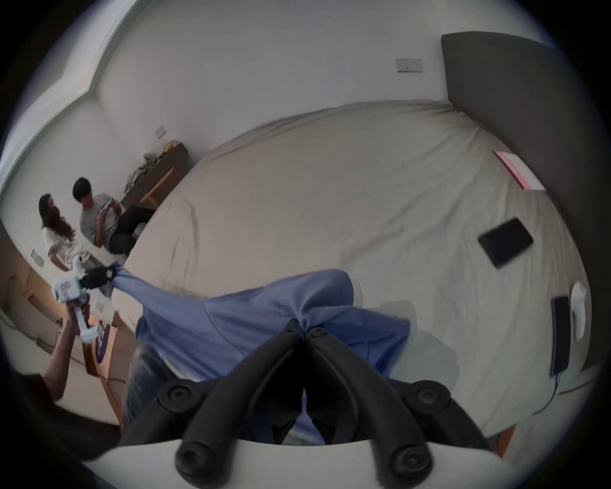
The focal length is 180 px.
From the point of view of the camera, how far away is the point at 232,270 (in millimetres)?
395

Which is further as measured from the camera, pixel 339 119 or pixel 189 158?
pixel 189 158

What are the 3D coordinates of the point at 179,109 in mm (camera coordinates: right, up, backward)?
(-1106, 1194, -1030)

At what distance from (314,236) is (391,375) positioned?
0.292 meters

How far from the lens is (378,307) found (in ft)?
0.840

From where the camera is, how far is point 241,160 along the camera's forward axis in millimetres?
845

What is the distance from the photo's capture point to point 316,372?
0.076 meters

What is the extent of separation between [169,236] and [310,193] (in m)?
0.640

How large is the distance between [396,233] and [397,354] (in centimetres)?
21.4

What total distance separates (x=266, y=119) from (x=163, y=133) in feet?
3.907

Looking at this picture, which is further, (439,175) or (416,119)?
(416,119)

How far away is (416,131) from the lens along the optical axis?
0.519 m

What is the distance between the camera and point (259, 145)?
2.934 feet

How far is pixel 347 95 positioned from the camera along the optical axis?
885 millimetres

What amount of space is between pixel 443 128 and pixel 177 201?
4.574 feet

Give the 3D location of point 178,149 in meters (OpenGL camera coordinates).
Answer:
(-1.243, 0.933, -1.324)

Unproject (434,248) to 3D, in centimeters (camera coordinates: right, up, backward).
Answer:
(23.3, -0.6, -27.5)

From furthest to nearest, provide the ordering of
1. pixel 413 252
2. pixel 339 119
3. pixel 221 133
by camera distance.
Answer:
pixel 221 133
pixel 339 119
pixel 413 252

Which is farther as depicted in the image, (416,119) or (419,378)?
(416,119)

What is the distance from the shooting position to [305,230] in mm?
395

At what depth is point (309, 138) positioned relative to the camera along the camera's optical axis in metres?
0.715

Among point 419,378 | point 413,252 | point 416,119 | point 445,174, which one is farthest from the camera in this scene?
point 416,119

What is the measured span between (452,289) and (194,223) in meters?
0.781
